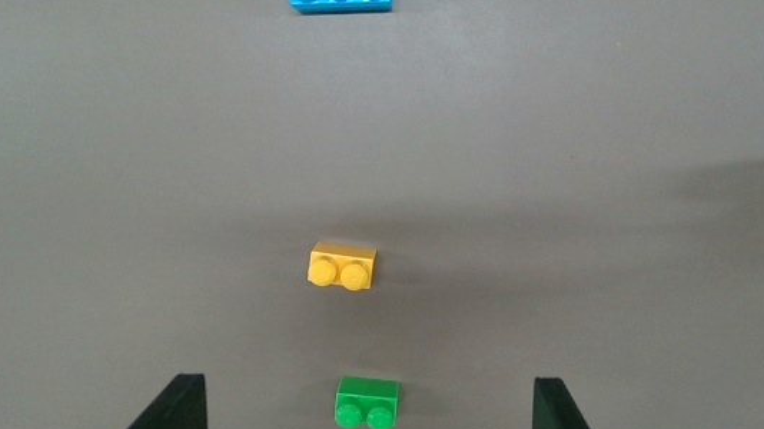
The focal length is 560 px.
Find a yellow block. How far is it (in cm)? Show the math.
Position in the image: (335, 265)
Endpoints: (309, 263), (373, 271)
Apparent span = √((373 - 309)² + (271 - 263)²) = 64 px
Physical span ≈ 6.2 cm
Depth = focal length · physical span / apparent span = 560 · 6.2 / 64 = 54.2 cm
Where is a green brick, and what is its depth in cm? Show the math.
Position in the image: (366, 401)
Endpoints: (335, 401), (396, 407)
Apparent span = √((396 - 335)² + (407 - 401)²) = 61 px
Physical span ≈ 6.3 cm
Depth = focal length · physical span / apparent span = 560 · 6.3 / 61 = 57.8 cm
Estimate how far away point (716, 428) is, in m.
0.607
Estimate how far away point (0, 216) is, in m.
0.581
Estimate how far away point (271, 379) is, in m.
0.603
